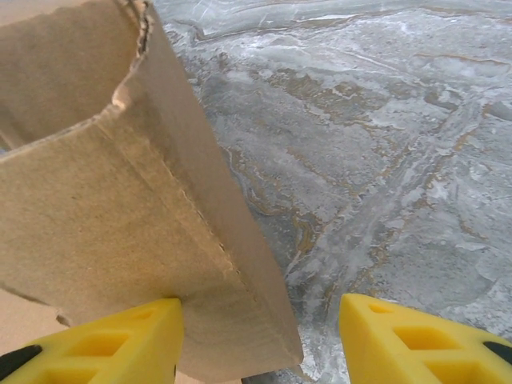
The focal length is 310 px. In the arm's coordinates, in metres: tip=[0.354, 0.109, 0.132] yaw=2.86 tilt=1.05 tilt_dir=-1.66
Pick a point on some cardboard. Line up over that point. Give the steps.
Cardboard: pixel (125, 212)
Going straight down, the gripper lands at: (325, 350)
Offset right in the image ~ -0.015 m
Offset up in the image ~ 0.013 m
Image right, in the arm's axes = (cos(yaw), sin(yaw)) = (cos(2.86), sin(2.86)) = (-0.961, 0.278)
Image up, in the arm's axes = (-sin(yaw), cos(yaw)) = (-0.278, -0.961)
Move = offset right * image right + offset up * image up = -0.015 * (-0.961, 0.278) + 0.013 * (-0.278, -0.961) = (0.011, -0.017) m
New position = tip + move = (0.354, 0.109) + (0.011, -0.017) = (0.365, 0.092) m
Length of the move = sqrt(0.011**2 + (-0.017)**2) = 0.02025 m
Lined up before the move (within 0.02 m)? 0.02025 >= 0.02, so no
